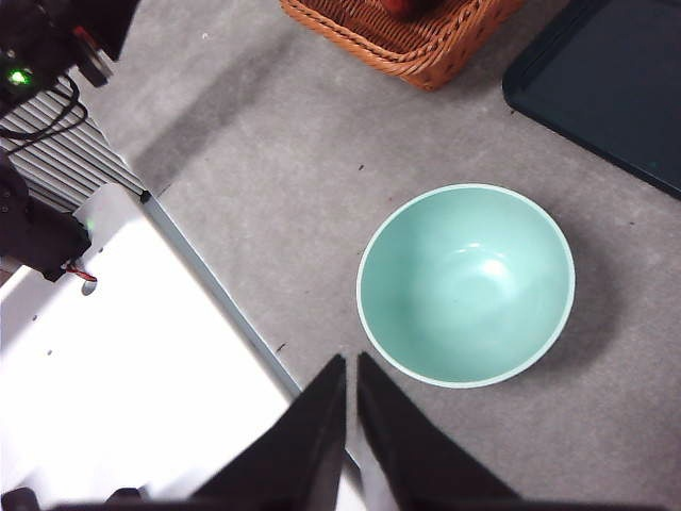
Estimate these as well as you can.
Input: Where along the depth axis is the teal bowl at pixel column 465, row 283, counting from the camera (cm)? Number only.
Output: 32.5
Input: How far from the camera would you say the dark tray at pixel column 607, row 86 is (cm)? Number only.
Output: 33.5
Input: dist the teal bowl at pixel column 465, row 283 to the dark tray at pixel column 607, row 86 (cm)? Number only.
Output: 17.0
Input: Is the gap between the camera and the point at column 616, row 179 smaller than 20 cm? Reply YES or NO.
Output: NO
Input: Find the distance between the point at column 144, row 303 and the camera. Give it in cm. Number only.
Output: 42.7
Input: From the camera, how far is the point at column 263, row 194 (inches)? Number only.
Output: 16.8
